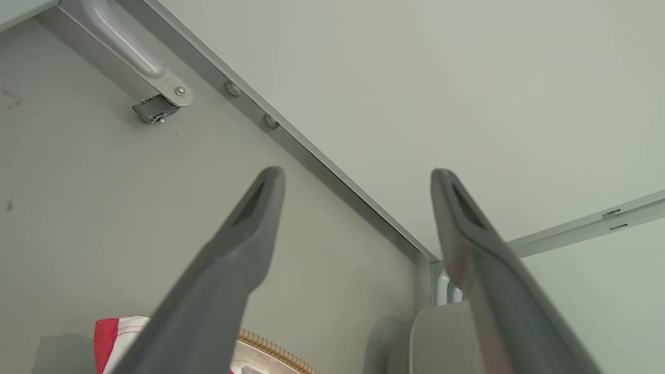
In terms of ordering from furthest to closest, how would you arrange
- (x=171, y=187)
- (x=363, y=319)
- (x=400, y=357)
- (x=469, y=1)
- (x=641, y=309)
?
(x=641, y=309) → (x=363, y=319) → (x=400, y=357) → (x=171, y=187) → (x=469, y=1)

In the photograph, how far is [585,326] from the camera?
102.1cm

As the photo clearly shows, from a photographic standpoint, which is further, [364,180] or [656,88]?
[364,180]

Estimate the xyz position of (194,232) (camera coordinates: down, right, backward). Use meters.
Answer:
(0.068, -0.209, -0.567)

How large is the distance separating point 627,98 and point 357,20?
1.451ft

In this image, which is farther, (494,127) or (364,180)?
(364,180)

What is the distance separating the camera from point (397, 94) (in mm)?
613

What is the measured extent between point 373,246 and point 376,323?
179 millimetres

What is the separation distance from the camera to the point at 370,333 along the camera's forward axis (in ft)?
2.503

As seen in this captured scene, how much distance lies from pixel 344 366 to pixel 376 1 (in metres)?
0.621

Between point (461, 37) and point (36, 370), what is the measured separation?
662 mm

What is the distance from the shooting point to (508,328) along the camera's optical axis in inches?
2.60

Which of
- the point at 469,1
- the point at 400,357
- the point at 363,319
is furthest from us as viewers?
the point at 363,319

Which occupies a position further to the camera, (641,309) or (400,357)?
(641,309)

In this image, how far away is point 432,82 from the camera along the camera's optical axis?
584 mm

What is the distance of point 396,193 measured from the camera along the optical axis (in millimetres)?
791

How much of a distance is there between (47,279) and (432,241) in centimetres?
73.3

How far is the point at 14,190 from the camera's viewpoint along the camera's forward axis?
0.420 meters

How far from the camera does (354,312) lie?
29.61 inches

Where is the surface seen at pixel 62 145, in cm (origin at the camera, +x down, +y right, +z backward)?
(-5.4, -35.1, -47.3)

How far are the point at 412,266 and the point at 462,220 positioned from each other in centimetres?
93.7

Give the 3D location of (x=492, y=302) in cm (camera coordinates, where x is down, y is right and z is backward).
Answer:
(2.3, 3.1, -7.1)

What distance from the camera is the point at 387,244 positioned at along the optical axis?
936 millimetres
